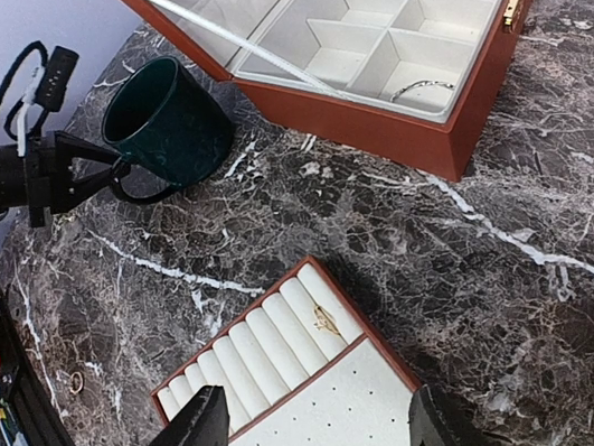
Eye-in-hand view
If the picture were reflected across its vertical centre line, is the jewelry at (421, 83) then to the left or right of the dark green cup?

Left.

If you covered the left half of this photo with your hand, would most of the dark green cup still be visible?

No.

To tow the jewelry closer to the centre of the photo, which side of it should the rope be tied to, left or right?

Left.

